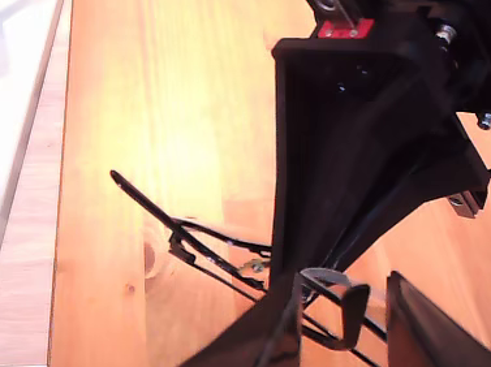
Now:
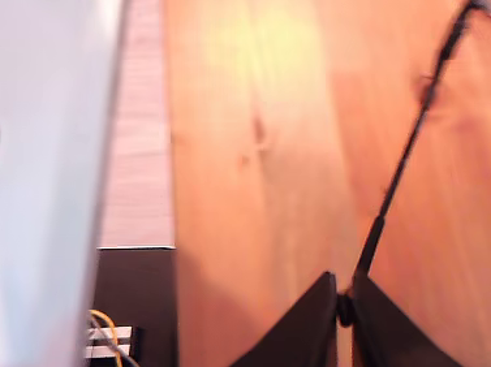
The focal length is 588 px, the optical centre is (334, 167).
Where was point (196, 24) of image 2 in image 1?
[96, 151]
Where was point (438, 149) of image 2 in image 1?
hidden
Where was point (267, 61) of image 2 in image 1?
[164, 189]
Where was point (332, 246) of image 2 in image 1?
out of view
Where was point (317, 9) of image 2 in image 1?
[217, 141]
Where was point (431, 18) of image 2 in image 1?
hidden
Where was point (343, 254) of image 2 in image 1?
out of view
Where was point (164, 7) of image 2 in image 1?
[66, 133]
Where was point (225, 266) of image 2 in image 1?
out of view
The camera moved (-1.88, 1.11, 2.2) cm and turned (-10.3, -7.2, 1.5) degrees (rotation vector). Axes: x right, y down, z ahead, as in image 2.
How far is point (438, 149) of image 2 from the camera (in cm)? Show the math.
Same point in image 1: hidden, so can't triangulate
Estimated depth ≈ 31.9 cm
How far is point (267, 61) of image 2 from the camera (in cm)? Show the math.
Same point in image 1: (164, 189)
Lens distortion: small
With the camera's turn undone = (164, 189) rotated by (10.3, 7.2, -1.5) degrees = (240, 87)
Shift in x = 240 - 267 = -27 px
Pixels from centre = 240 - 334 = -94 px
Depth = (focal length * move right - pixels from centre * move ahead) / shift = (588 * (-1.88) - (-94) * 2.2) / (-27) = (-1105.44 - (-206.8)) / (-27) = -898.64 / (-27) = 33.3 cm
